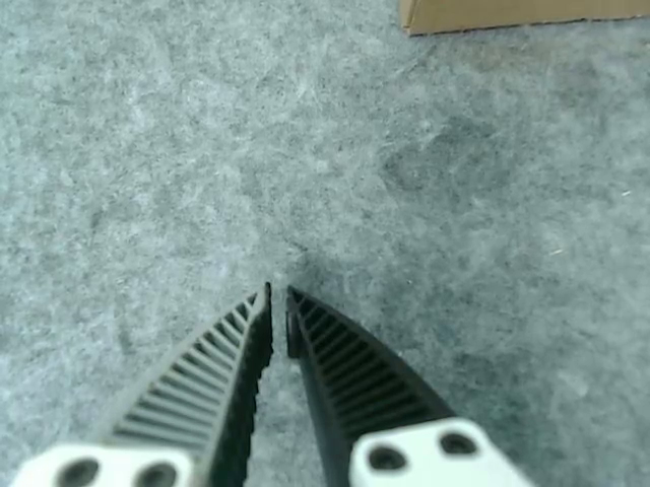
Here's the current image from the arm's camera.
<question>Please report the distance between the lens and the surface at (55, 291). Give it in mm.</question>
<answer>183 mm</answer>
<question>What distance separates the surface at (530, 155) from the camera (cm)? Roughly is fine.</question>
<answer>18 cm</answer>
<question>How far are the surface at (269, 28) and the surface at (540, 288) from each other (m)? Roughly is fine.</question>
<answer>0.15 m</answer>
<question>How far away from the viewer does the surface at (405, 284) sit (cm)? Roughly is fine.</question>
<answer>18 cm</answer>
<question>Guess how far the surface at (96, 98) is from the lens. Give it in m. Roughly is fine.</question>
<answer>0.20 m</answer>
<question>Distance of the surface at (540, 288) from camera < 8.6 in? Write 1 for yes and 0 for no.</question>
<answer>1</answer>
